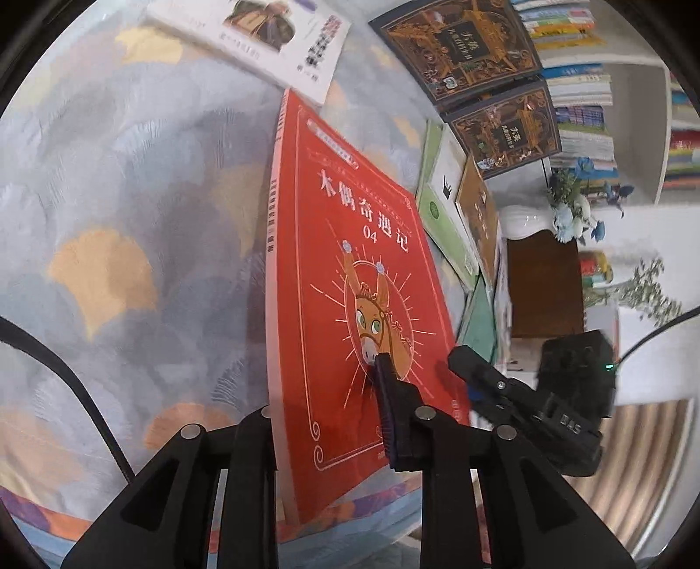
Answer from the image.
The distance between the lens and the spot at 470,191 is 0.38m.
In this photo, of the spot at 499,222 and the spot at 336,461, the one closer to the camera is the spot at 336,461.
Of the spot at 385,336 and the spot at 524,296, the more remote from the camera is the spot at 524,296.
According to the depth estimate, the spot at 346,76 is 0.21m from the camera.
